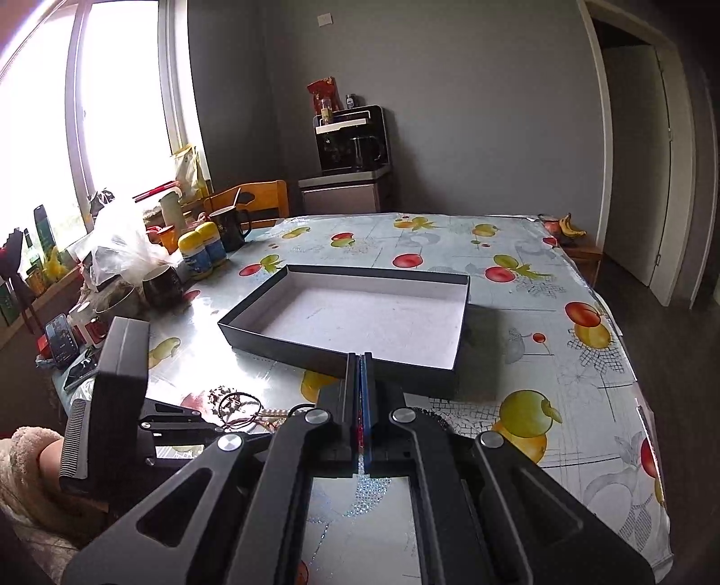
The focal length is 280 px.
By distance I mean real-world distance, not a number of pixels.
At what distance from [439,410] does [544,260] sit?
0.374 metres

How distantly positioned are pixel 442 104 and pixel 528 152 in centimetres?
51.8

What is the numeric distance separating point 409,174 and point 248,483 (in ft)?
5.143

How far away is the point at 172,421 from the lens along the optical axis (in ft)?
0.563

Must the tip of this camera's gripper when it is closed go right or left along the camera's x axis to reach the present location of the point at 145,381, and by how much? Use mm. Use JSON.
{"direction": "left", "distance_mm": 96}

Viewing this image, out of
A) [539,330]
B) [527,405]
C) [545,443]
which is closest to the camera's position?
[545,443]

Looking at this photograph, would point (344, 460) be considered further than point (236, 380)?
No

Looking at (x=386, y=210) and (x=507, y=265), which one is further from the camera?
(x=386, y=210)

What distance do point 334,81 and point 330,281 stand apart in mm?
1435

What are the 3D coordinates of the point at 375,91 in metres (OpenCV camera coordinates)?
(0.105, -1.106, 1.202)

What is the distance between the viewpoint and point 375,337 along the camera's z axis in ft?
1.062

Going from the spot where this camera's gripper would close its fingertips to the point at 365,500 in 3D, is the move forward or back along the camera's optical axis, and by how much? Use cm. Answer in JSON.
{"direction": "forward", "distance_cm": 3.7}

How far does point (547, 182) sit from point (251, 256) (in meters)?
1.471

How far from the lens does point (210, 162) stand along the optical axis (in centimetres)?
108.5

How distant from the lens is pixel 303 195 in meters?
1.297

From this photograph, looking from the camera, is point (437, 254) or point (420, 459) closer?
point (420, 459)

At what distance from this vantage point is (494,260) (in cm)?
44.8

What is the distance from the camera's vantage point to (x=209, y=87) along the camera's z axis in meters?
0.941

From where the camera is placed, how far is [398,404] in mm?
91

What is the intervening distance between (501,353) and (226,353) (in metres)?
0.343

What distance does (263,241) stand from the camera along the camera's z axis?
2.390ft

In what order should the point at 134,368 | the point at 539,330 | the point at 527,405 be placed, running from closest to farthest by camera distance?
the point at 134,368 < the point at 527,405 < the point at 539,330

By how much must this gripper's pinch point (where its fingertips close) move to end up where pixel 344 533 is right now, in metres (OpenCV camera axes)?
(-0.009, 0.133, 0.014)

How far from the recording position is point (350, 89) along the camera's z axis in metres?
1.236

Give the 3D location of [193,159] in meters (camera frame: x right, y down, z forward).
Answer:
(-0.719, -0.600, 0.957)

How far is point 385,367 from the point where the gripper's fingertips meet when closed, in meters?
0.118

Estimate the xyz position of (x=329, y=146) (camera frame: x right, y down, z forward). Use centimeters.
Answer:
(-15.3, -83.9, 140.5)
